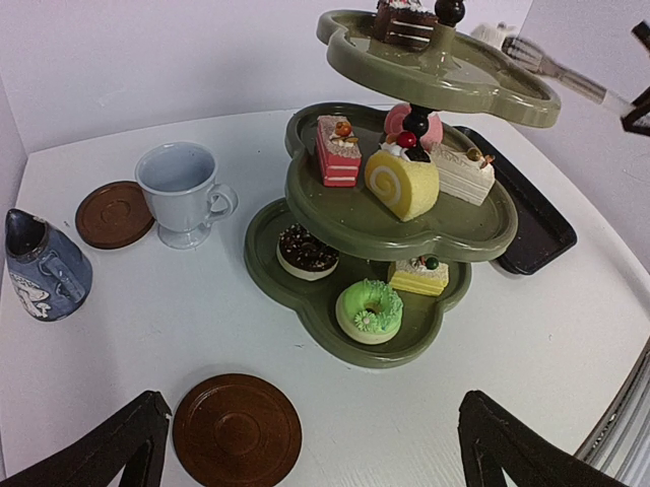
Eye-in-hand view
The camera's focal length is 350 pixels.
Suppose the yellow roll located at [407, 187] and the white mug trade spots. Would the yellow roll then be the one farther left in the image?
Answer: yes
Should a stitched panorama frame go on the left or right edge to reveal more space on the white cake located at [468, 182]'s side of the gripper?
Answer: right
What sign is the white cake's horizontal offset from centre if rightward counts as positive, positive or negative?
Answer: positive
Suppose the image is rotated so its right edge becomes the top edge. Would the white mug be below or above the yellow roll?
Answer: below
